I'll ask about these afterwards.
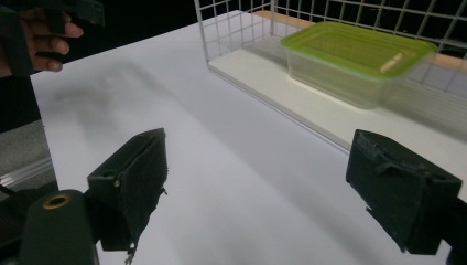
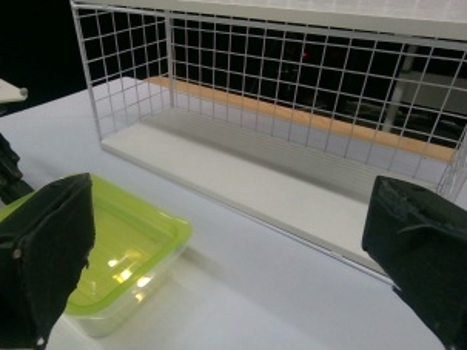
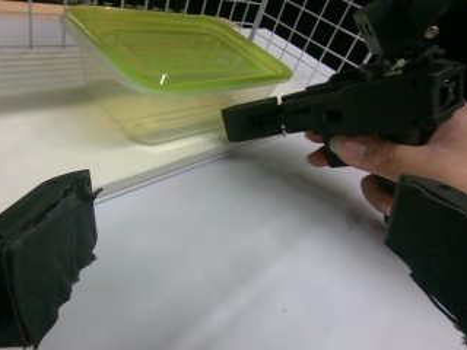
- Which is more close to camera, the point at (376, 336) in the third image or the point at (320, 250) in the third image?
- The point at (376, 336) in the third image.
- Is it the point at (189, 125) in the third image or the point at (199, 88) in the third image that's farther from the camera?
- The point at (189, 125) in the third image.
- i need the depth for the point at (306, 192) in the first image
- 218 millimeters.
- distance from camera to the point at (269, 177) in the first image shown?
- 235 millimeters.
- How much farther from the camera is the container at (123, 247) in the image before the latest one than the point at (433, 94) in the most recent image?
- 128 millimeters.
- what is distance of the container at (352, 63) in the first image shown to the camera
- 257 millimeters.
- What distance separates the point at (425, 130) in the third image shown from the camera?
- 199 millimeters.
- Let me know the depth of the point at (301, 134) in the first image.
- 276 millimeters.
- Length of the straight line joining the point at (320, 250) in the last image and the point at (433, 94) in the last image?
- 112 millimeters.
